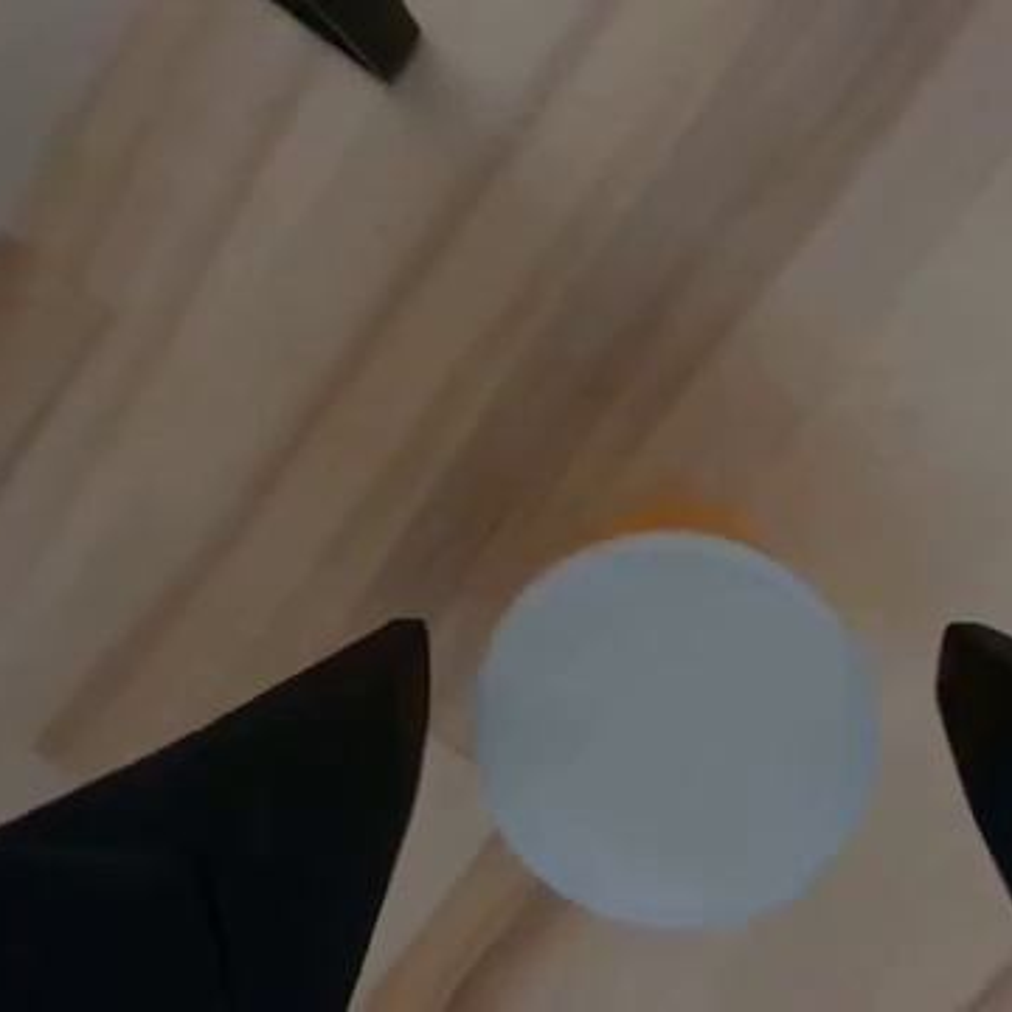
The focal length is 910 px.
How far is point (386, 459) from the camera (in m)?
0.16
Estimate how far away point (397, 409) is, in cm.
16.3
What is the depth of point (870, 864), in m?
0.17
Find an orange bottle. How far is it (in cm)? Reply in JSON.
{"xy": [678, 723], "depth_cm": 9.8}
